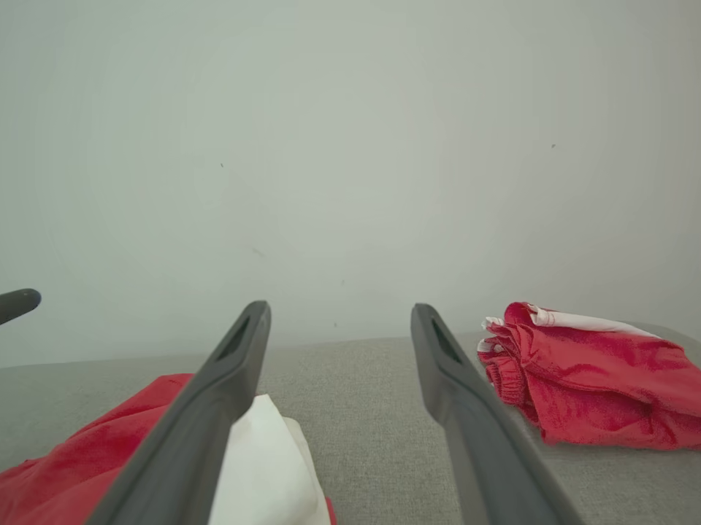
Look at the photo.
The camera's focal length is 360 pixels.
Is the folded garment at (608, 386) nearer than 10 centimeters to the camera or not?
no
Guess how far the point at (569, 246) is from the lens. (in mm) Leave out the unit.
635
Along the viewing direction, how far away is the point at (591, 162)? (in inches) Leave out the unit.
23.6
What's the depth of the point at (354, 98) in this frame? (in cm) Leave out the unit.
61.3
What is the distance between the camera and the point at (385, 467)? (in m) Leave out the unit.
0.250
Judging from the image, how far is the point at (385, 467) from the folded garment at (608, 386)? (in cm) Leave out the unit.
16.8
